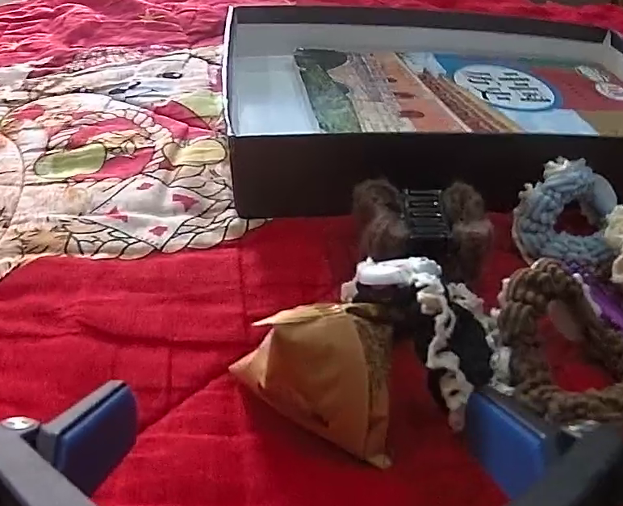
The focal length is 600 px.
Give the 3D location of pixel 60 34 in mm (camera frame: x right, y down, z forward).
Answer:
(-223, -194, 475)

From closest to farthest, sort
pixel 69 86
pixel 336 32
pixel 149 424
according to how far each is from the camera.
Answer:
pixel 149 424 → pixel 69 86 → pixel 336 32

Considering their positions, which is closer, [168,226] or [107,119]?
[168,226]

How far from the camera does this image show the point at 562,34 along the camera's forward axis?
1.443 feet

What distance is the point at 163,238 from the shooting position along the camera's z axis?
24.9 centimetres

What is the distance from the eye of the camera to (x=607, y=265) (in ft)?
0.791

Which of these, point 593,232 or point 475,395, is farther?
point 593,232

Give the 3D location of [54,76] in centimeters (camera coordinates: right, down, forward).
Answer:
(-18.9, -12.9, 39.9)

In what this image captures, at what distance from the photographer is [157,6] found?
51.4cm

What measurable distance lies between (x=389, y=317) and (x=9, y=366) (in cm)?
13.0

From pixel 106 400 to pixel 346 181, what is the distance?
0.157 metres

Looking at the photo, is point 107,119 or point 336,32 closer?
point 107,119

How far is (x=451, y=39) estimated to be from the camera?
0.431 metres

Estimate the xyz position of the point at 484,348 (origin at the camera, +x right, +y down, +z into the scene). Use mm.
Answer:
(56, 31, 189)

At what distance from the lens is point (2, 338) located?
0.199 meters

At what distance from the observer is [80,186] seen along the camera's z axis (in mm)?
281

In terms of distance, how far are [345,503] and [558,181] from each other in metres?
0.159

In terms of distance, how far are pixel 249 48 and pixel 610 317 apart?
30.9cm

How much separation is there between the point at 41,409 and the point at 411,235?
0.142 metres

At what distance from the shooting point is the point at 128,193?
0.274 meters

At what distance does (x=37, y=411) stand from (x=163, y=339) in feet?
0.168

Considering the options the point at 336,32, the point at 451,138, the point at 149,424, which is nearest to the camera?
the point at 149,424

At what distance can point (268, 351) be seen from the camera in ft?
0.511
